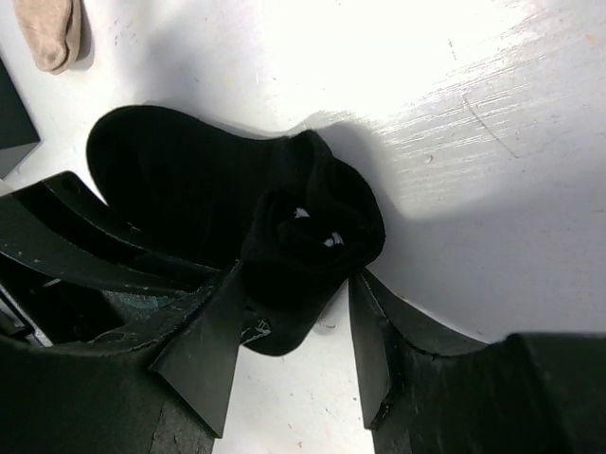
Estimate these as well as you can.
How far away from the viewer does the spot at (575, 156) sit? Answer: 9.0 cm
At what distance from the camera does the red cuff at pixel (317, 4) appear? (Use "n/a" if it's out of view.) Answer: n/a
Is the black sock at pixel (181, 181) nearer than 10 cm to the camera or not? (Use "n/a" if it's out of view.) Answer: No
